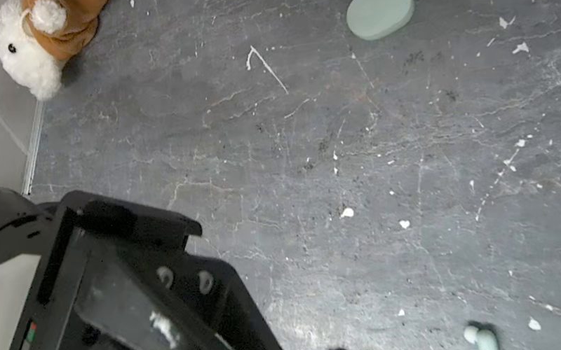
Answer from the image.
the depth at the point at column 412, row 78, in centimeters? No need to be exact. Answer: 44
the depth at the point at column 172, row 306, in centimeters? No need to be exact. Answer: 14
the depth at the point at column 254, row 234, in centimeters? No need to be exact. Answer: 51
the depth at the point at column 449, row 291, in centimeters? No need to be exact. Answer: 44
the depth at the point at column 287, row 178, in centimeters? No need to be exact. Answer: 50
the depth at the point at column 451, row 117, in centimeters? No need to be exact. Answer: 43
